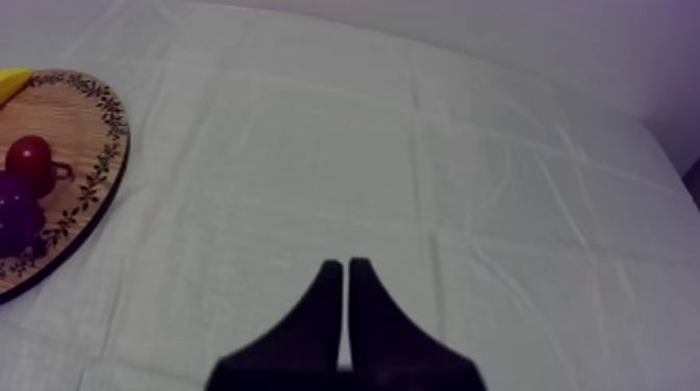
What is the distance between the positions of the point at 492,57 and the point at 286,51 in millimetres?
341

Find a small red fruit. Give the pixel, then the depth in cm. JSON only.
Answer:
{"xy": [28, 157], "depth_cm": 25.5}

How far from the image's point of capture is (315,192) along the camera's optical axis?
1.175ft

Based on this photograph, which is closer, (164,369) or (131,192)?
(164,369)

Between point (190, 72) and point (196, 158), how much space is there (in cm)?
15.2

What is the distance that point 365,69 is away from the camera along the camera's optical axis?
1.704ft

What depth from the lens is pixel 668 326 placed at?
0.340m

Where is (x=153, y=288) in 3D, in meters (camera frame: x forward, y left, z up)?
(0.261, 0.151, -0.066)

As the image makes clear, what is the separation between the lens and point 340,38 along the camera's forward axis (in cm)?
56.4

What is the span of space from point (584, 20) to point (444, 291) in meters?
0.545

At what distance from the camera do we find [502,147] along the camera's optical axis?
1.553ft

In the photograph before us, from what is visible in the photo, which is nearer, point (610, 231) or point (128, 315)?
point (128, 315)

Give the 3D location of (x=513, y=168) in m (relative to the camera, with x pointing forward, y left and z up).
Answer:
(0.451, -0.177, 0.033)

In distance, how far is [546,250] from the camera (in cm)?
37.6

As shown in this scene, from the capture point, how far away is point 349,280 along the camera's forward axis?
103 mm

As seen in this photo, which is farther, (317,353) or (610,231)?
(610,231)

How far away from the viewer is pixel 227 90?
429mm

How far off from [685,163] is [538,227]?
703 mm
